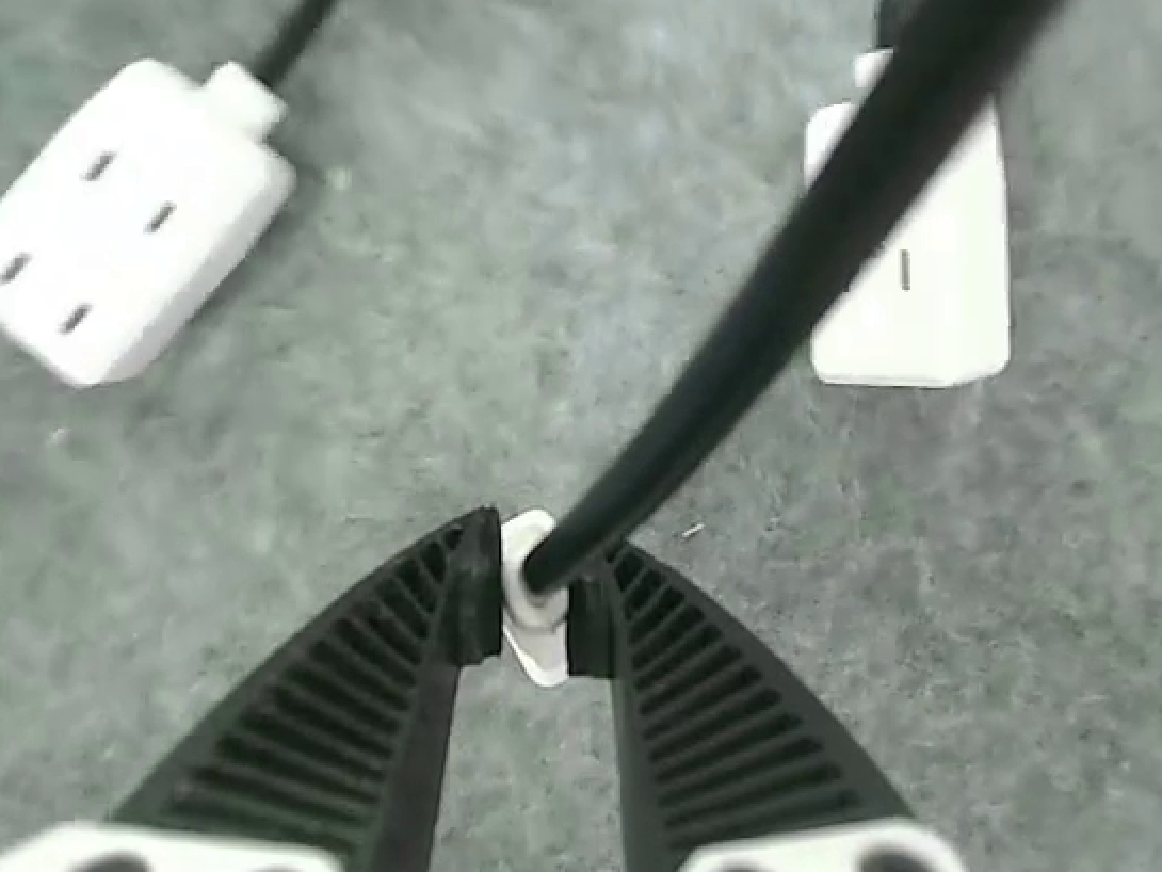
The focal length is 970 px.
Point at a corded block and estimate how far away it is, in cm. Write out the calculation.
Position in the image: (118, 214)
Edges: (19, 346), (250, 78)
Apparent size = √((250 − 19)² + (346 − 78)²) = 354 px
Real size ≈ 6.0 cm
Distance from the camera = focal length × real size ÷ apparent size = 970 × 6.0 ÷ 354 = 16.4 cm
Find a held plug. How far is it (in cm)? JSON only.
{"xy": [527, 619], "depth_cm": 12.7}
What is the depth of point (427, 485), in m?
0.190
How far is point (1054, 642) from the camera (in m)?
0.205
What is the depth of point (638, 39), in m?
0.179
